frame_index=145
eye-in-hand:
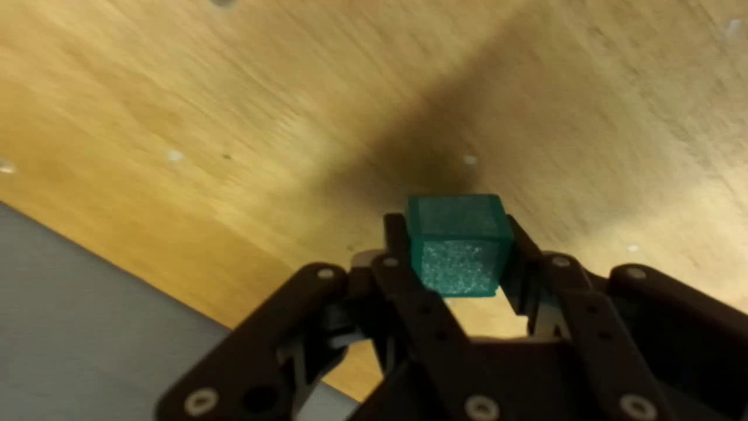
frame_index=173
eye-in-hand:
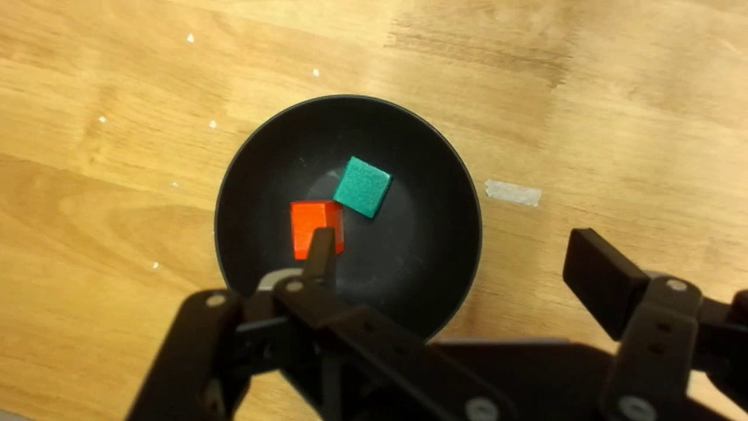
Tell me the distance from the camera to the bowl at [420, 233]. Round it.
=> 13 inches
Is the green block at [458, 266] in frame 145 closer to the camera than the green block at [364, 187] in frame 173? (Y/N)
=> Y
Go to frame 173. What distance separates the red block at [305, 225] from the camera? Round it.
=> 12 inches
